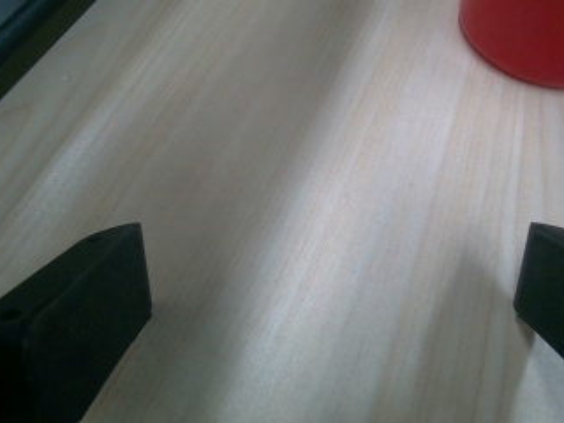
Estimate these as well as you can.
Check which of the spot at 332,395 and the spot at 418,171 is farther from the camera.
Answer: spot at 418,171
What is the Euclidean distance between the spot at 332,395 and the spot at 175,182 (m)? A rough figure will do. Number only.
Answer: 0.07
Estimate how far from the lens the spot at 423,185 is. I need it in m. A rough figure will do. Number only.
Answer: 0.11
what is distance of the spot at 311,293 to the camera
I need it in m. A rough figure will do. Number only.
Answer: 0.10
How much more remote from the camera is the spot at 483,32 than the spot at 111,311 (m)? A rough figure will do. Number only.
Answer: 0.05
